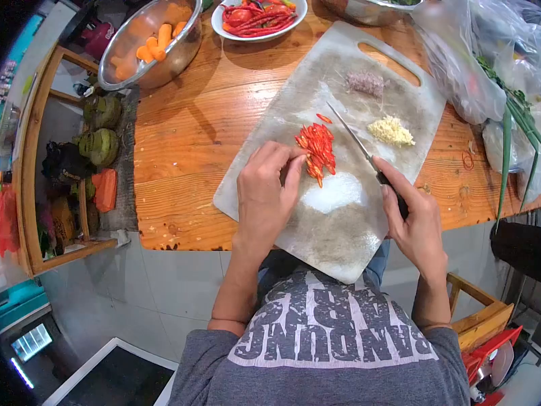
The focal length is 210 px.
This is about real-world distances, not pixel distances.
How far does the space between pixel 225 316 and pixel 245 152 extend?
246 mm

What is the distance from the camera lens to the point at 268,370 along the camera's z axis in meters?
0.15

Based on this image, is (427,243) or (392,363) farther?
(427,243)

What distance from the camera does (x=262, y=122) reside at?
0.915ft

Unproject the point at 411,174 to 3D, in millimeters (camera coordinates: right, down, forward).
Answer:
(210, -43, 258)

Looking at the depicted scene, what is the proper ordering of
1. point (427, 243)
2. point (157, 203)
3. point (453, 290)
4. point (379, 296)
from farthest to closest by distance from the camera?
point (453, 290) > point (157, 203) > point (379, 296) > point (427, 243)

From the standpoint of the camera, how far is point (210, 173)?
0.30 m

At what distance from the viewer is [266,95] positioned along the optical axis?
285mm

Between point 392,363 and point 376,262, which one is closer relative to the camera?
point 392,363

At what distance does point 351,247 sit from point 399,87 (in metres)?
0.27

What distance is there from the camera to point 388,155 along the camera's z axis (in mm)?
261

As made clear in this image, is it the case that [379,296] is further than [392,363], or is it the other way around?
[379,296]

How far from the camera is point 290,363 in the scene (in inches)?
6.18

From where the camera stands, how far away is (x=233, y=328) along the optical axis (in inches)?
10.27

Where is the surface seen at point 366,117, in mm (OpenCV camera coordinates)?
(138, -126, 262)

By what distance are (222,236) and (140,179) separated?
18.4cm

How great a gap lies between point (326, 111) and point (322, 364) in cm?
31.3

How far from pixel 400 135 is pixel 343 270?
8.42 inches

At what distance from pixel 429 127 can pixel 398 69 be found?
0.371ft

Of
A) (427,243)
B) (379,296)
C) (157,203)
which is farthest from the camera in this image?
(157,203)

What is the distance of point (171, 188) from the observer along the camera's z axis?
0.31m

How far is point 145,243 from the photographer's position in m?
0.32

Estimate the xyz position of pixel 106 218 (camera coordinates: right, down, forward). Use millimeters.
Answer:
(-1006, 93, 967)
